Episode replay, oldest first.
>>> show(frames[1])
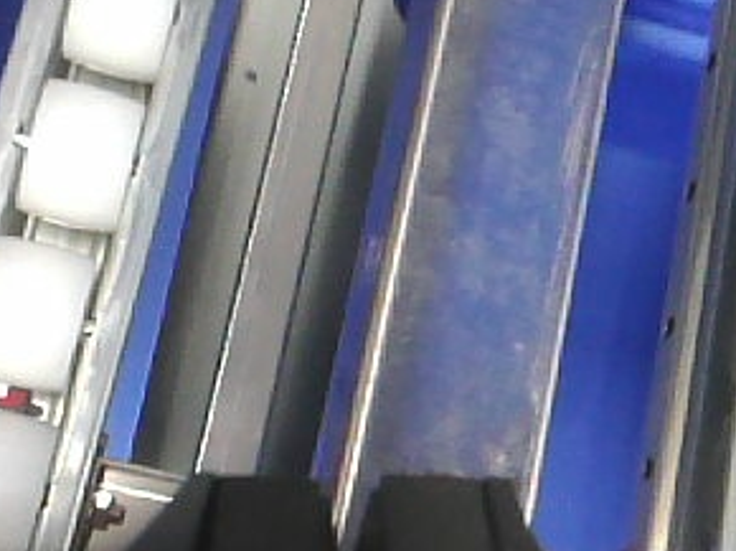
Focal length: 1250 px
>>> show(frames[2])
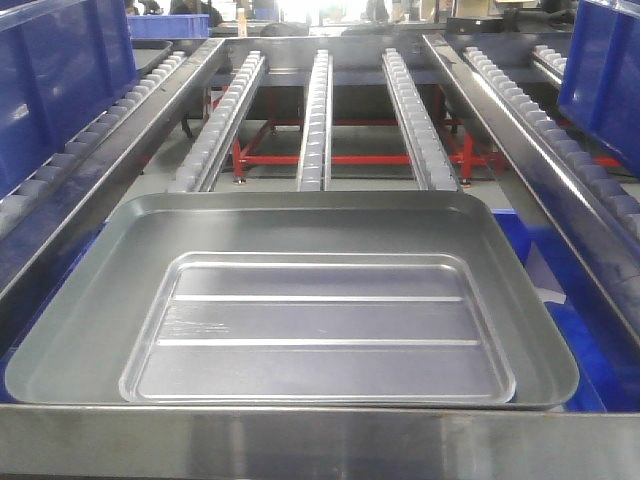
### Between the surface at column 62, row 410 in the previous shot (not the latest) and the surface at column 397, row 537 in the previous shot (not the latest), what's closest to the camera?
surface at column 397, row 537 in the previous shot (not the latest)

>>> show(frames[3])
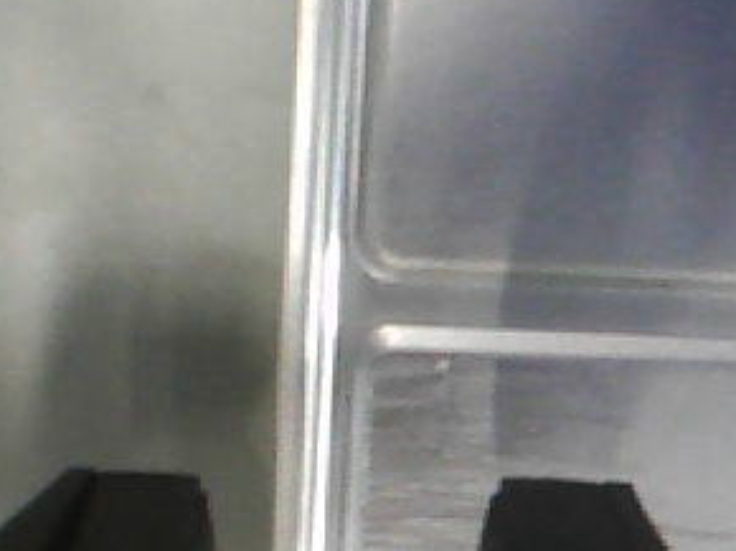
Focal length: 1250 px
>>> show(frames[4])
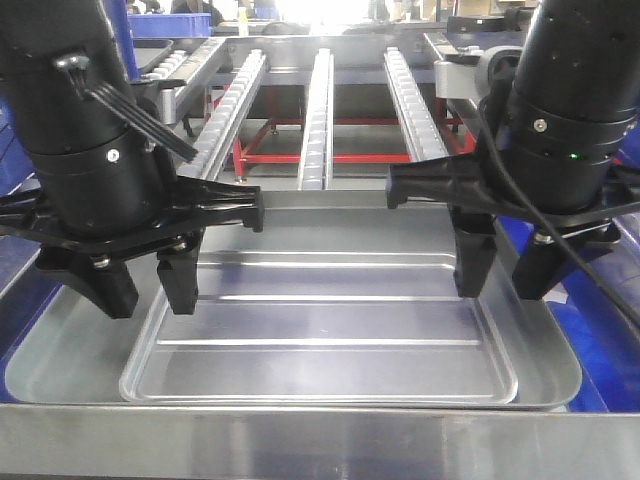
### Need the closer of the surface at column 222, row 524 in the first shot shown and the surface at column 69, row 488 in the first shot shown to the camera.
surface at column 222, row 524 in the first shot shown

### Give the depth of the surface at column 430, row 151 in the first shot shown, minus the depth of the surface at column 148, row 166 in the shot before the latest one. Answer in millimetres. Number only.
121

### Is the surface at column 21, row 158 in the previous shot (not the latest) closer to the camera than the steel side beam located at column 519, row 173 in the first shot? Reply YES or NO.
YES

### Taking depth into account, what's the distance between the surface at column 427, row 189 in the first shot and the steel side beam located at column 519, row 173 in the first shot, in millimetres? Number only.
23

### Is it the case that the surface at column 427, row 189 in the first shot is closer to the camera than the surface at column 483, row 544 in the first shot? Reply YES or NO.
NO

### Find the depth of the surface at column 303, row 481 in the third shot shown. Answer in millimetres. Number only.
150

